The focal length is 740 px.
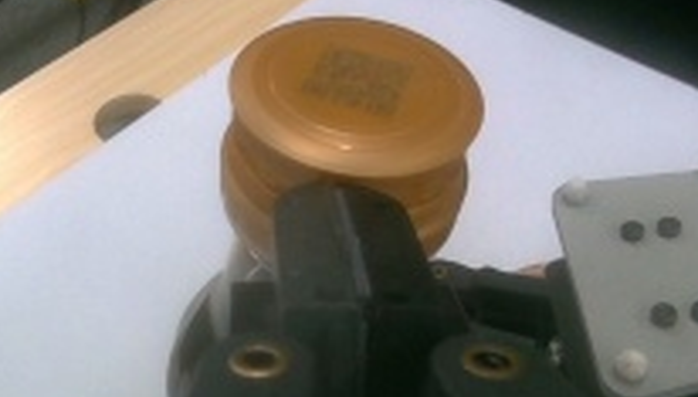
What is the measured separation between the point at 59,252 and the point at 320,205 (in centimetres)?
29.5

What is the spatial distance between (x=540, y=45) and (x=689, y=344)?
0.42m

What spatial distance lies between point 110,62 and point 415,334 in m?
0.47

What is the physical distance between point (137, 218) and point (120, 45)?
179 mm

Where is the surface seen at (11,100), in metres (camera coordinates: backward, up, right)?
(-0.467, 0.066, -0.225)

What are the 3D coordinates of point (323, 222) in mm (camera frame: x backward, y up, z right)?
(-107, -3, -4)

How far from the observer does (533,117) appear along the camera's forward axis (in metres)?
0.48

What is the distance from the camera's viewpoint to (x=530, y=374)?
74 mm

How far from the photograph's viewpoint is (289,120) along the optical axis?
0.13m

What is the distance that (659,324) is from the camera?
0.14 m

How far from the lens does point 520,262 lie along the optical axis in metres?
0.40

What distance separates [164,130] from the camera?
435 mm

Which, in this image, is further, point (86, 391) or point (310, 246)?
point (86, 391)

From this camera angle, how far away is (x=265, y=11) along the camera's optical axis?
554 mm

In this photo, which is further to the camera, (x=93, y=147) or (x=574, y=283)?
(x=93, y=147)

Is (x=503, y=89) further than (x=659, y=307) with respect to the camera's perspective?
Yes

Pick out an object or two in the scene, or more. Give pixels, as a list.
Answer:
- orange cap [357, 93]

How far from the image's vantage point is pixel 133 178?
0.41m
